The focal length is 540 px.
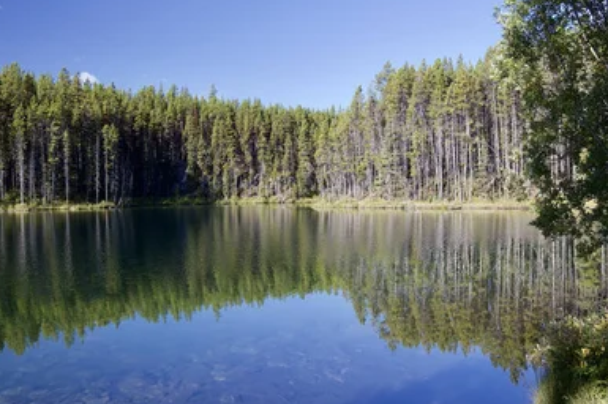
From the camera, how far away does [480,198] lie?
7226 cm

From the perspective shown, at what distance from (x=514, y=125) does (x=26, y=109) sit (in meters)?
67.4

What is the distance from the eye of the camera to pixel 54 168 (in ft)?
252

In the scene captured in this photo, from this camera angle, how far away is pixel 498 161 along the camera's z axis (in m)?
72.9

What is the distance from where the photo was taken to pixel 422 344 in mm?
14518

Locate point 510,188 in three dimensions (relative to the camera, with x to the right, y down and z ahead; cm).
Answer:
(2452, -158, 6365)

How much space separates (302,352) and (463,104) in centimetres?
6465

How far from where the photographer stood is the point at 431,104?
7662cm

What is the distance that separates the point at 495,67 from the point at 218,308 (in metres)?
12.2

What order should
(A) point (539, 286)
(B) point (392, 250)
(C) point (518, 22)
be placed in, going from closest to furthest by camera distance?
(C) point (518, 22), (A) point (539, 286), (B) point (392, 250)

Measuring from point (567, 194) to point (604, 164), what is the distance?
121 centimetres

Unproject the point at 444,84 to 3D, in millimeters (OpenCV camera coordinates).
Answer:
(20519, -17151, 78324)

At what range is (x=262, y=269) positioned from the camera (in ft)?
87.7

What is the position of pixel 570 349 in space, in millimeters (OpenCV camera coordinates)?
(5054, 2795, 10190)

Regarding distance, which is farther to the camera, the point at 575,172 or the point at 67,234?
the point at 67,234

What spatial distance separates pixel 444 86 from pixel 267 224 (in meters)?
40.1

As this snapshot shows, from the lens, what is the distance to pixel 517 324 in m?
15.4

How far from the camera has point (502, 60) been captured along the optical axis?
1137 centimetres

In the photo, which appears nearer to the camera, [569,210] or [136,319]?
[569,210]

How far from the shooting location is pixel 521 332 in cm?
1462

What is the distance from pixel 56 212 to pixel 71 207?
15.7 ft

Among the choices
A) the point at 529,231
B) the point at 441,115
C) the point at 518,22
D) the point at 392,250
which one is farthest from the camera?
the point at 441,115

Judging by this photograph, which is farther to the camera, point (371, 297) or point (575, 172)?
point (371, 297)
